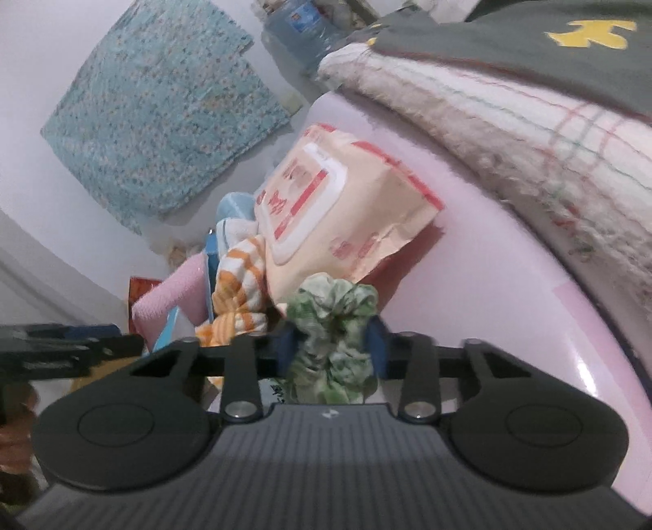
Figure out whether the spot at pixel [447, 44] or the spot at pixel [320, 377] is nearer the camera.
The spot at pixel [320, 377], it seems.
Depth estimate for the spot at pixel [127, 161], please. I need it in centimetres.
The depth is 160.0 cm.
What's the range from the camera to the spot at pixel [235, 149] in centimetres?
Estimated at 169.8 cm.
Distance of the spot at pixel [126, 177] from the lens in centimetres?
The camera is 165.2 cm from the spot at pixel [126, 177].
